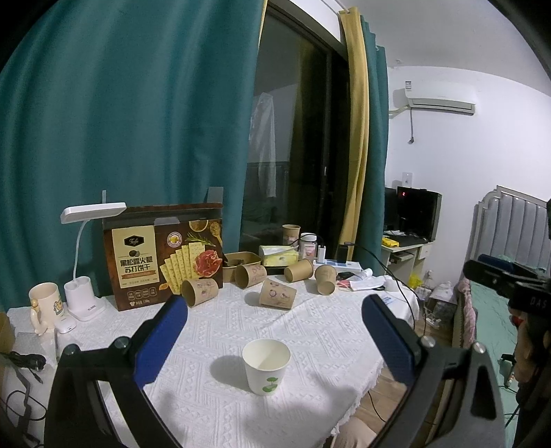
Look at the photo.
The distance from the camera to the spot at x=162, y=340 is 8 cm.
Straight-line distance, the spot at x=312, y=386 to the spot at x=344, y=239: 102 cm.
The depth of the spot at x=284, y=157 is 153 cm.
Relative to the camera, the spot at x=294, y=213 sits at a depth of 152 cm.
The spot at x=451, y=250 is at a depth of 161 cm.
